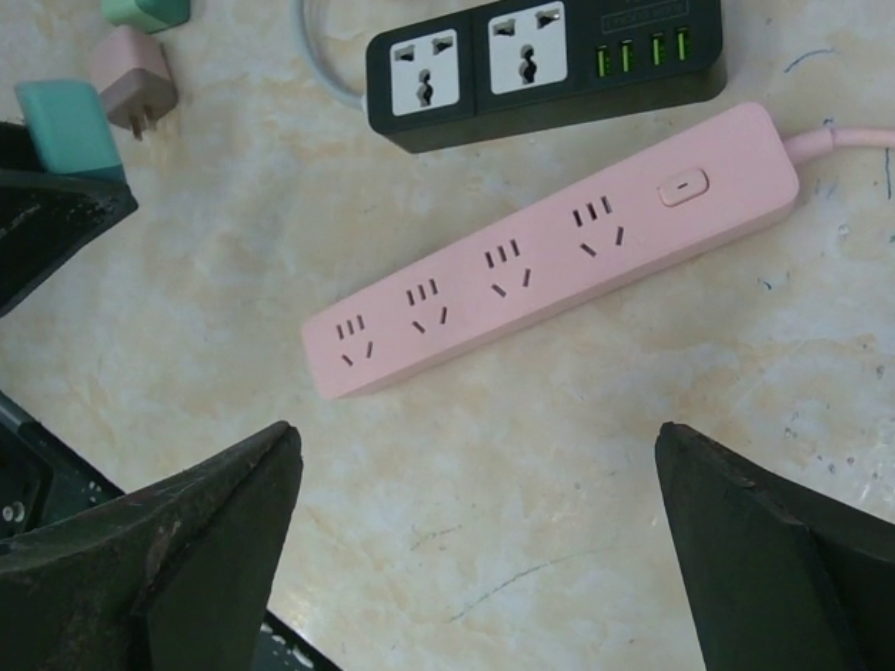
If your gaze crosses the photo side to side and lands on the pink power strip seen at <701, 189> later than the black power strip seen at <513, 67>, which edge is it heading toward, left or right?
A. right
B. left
A

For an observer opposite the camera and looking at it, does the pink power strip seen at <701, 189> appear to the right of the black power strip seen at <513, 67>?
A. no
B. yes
A

